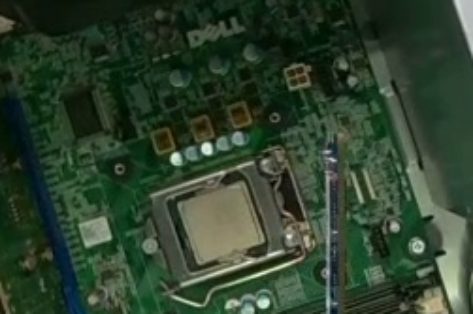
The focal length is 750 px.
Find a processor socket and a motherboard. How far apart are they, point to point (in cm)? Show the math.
Processor socket: pixel (230, 224), depth ~ 33.6 cm
Motherboard: pixel (93, 205), depth ~ 34.2 cm
Difference across the image ~ 6.4 cm
Depth difference = 34.2 - 33.6 = 0.6 cm
Distance = sqrt(difference across the image**2 + depth difference**2) = sqrt(6.4**2 + 0.6**2) = 6.4 cm
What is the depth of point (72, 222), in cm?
34.2
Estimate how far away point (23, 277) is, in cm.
29.1
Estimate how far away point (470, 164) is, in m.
0.249
